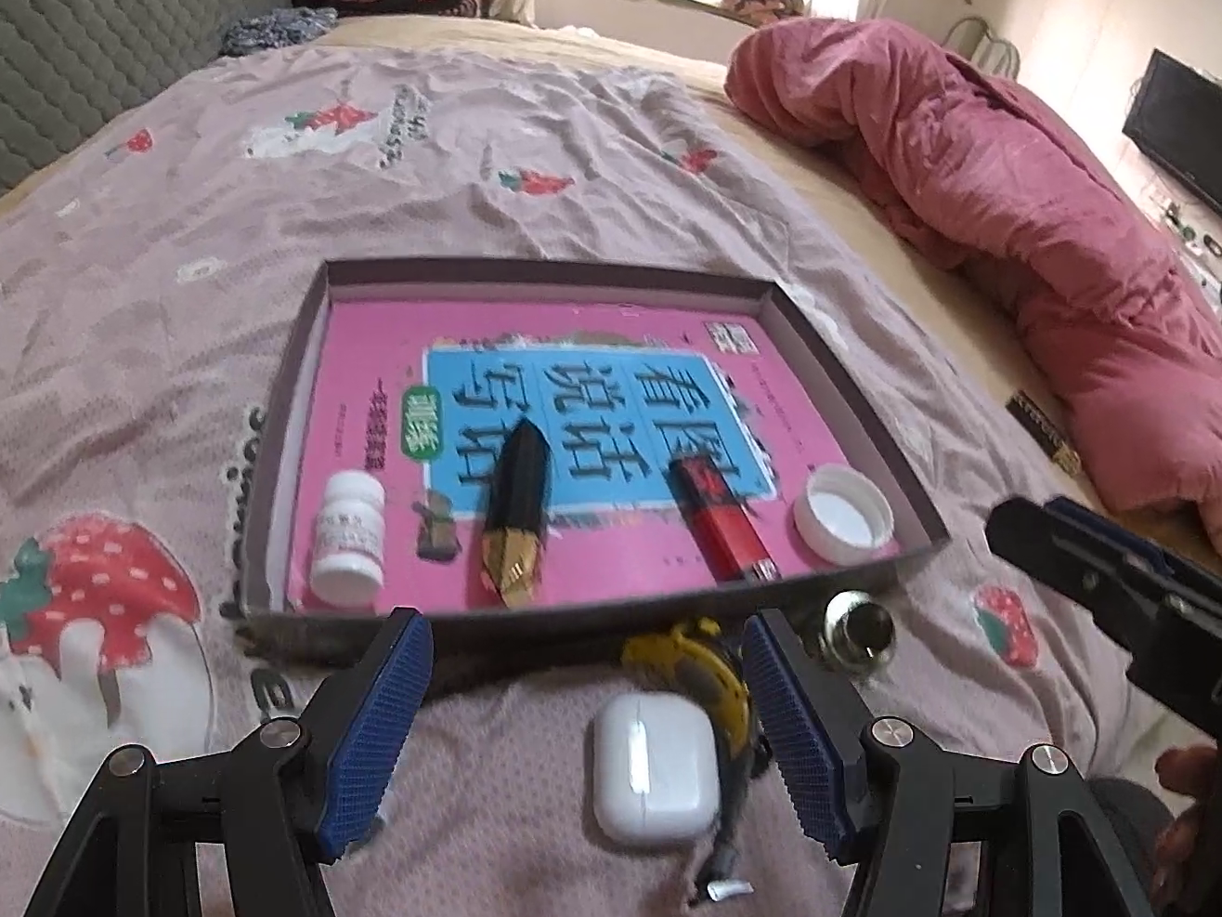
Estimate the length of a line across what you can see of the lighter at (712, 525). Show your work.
Real size ≈ 2.7 cm
Endpoints: (693, 536), (745, 508)
Apparent size = √((745 − 693)² + (536 − 508)²) = 59 px
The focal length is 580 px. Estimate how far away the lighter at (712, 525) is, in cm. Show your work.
Depth = focal length × real size / apparent size = 580 × 2.7 / 59 = 26.5 cm
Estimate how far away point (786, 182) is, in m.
0.702
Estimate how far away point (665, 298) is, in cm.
36.8
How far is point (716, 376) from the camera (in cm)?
33.5
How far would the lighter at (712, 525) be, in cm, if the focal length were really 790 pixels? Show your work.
Depth = focal length × real size / apparent size = 790 × 2.7 / 59 = 36.2 cm
